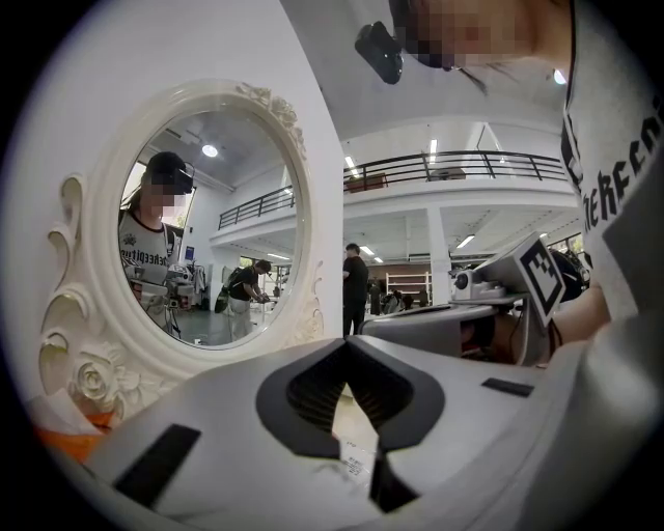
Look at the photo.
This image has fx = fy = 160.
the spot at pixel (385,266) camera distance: 421.9 centimetres.
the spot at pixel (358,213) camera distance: 280.6 centimetres.
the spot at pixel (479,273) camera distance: 12.9 centimetres.
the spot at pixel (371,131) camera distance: 227.9 centimetres.
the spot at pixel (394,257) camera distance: 427.4 centimetres.
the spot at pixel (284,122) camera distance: 34.8 centimetres.
